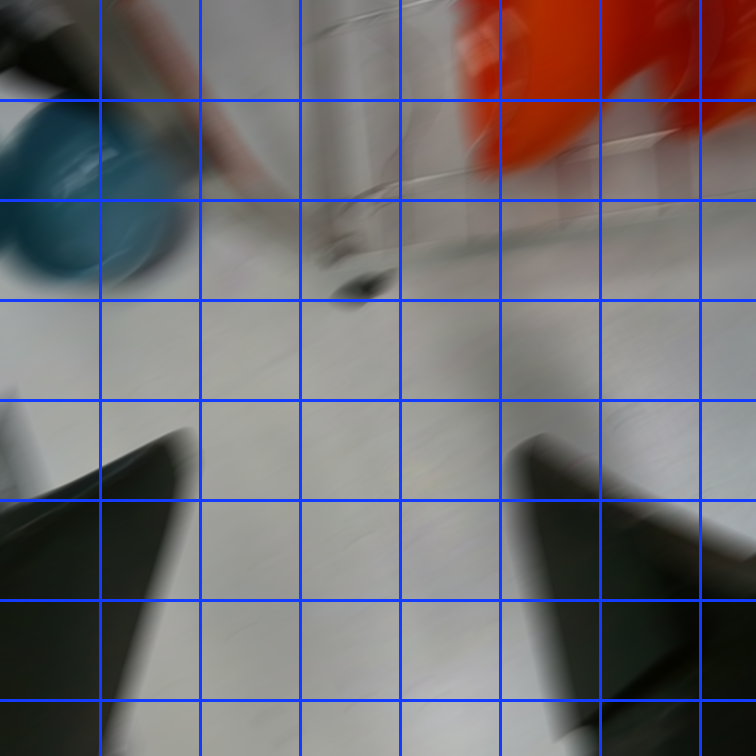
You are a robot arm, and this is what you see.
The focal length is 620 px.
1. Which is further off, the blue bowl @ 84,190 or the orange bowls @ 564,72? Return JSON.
{"answer": "blue bowl"}
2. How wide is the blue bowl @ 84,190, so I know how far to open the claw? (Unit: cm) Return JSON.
{"answer_cm": 10.5}
